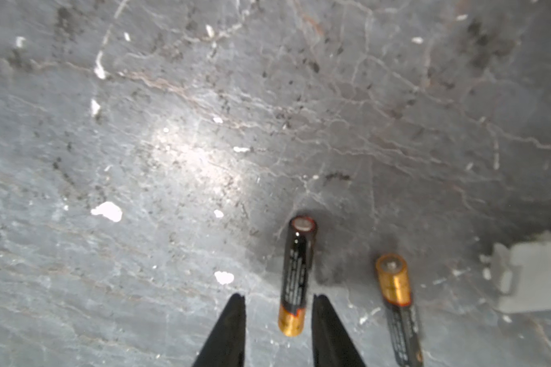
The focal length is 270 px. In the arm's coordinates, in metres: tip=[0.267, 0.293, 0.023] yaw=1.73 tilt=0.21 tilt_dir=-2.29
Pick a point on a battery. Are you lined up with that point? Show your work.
Battery: at (391, 265)
Where the gripper would land: (278, 293)
Error right in the image ≈ 0.040 m
Error up in the image ≈ 0.013 m
Image right, in the arm's axes = (cos(yaw), sin(yaw)) = (cos(1.73), sin(1.73)) = (-0.159, 0.987)
Image up, in the arm's axes = (-sin(yaw), cos(yaw)) = (-0.987, -0.159)
Move = error right * image right + error up * image up = 0.040 * (-0.159, 0.987) + 0.013 * (-0.987, -0.159) = (-0.019, 0.037) m
Target = tip + move = (0.267, 0.293) + (-0.019, 0.037) = (0.248, 0.330) m
Distance to move = sqrt((-0.019)^2 + 0.037^2) = 0.042 m
Lined up (within 0.02 m)? 0.042 >= 0.02, so no
